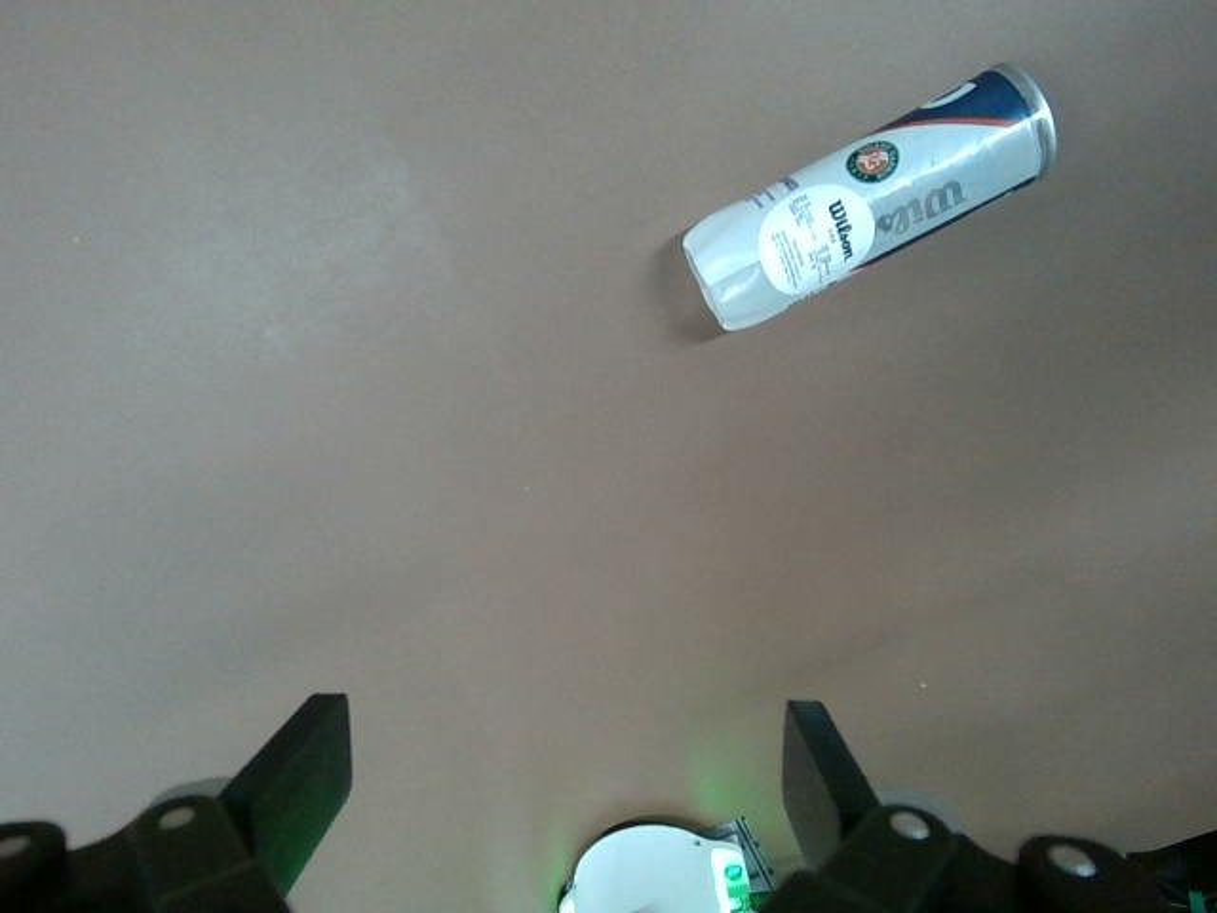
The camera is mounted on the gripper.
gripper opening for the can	6.9 cm
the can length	22.0 cm
